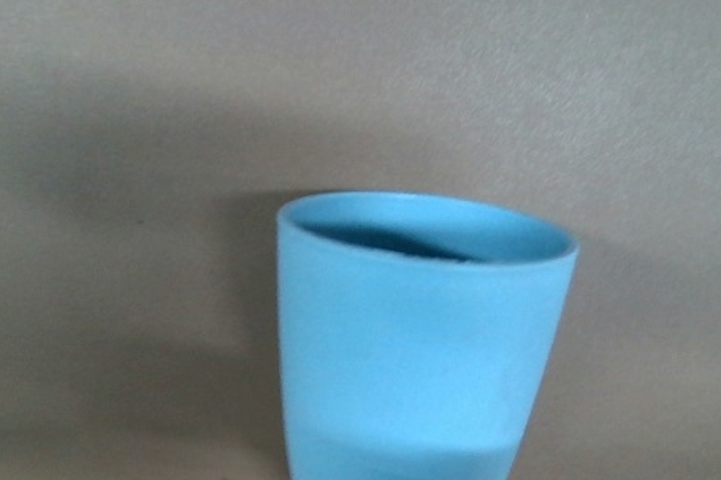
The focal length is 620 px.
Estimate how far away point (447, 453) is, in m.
0.162
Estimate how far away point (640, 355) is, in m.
0.208
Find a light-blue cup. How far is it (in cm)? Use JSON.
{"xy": [422, 301], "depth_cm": 14.4}
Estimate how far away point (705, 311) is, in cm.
20.3
